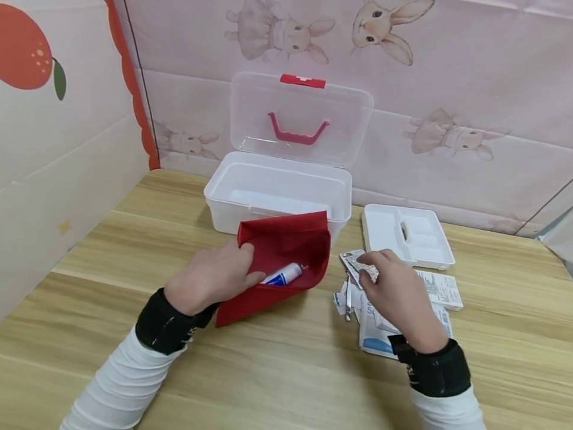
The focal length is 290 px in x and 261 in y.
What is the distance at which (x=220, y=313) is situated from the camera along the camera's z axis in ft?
1.453

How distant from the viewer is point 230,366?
1.350 ft

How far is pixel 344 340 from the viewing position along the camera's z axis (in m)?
0.458

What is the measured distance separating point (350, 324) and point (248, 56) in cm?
56.8

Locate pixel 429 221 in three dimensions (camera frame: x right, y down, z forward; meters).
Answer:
(0.319, 0.017, 0.639)

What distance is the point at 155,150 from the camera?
27.93 inches

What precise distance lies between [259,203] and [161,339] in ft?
1.392

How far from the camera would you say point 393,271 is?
361 millimetres

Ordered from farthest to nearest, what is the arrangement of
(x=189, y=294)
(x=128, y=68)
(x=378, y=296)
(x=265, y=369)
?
(x=128, y=68) > (x=265, y=369) > (x=378, y=296) > (x=189, y=294)

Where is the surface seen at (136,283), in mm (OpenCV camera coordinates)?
(-260, 131, 497)

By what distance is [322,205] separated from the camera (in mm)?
690

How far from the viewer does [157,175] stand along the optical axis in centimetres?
71.5

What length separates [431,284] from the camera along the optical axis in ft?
1.763

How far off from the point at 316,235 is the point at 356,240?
16.5 centimetres

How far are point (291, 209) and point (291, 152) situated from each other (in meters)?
0.146

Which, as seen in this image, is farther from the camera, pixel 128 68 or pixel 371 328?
pixel 128 68

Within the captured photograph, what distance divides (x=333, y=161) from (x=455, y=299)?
15.26 inches

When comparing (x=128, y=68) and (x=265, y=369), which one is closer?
(x=265, y=369)

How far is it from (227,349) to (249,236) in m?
0.192

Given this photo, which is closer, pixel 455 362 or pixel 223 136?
pixel 455 362

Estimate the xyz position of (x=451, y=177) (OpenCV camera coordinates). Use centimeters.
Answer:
(37.1, -9.2, 63.9)

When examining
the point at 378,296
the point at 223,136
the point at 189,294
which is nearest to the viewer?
the point at 189,294

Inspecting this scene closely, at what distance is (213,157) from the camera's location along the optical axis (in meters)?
0.711
